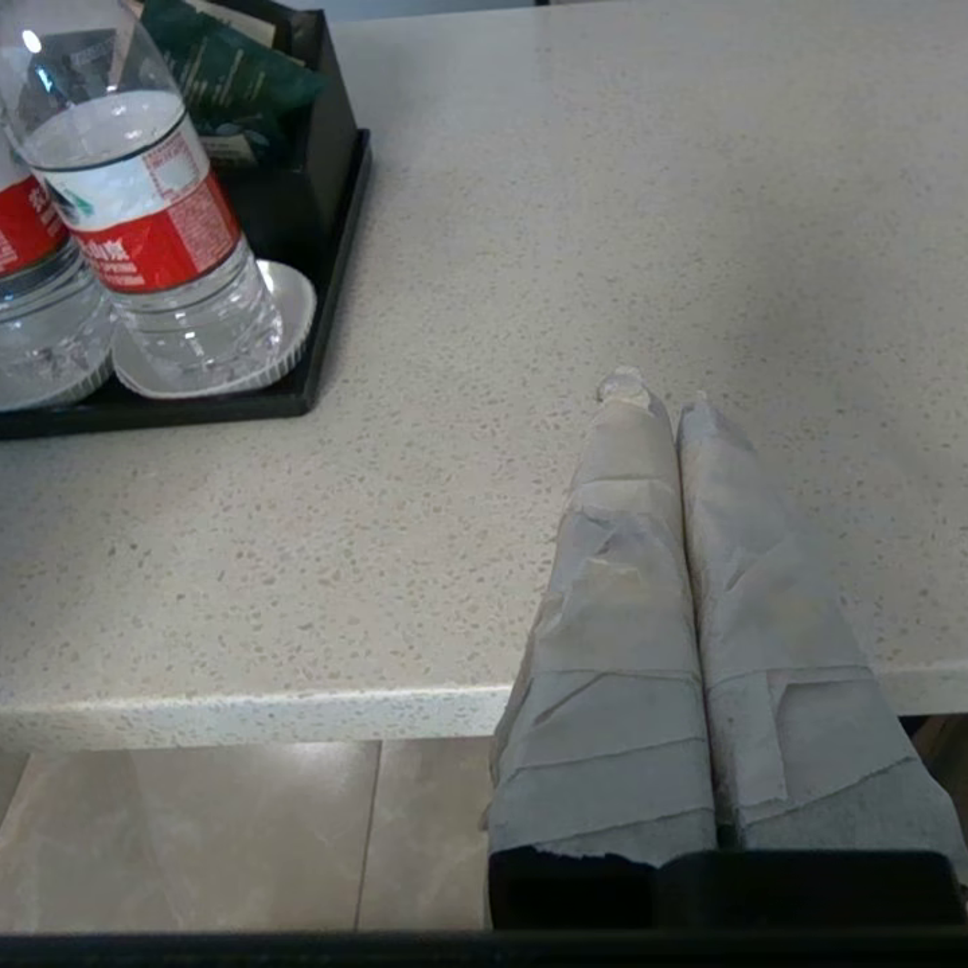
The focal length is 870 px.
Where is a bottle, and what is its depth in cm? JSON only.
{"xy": [71, 62], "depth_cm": 29.8}
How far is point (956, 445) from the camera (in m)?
0.335
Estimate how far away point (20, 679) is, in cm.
29.0
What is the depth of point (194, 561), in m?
0.314
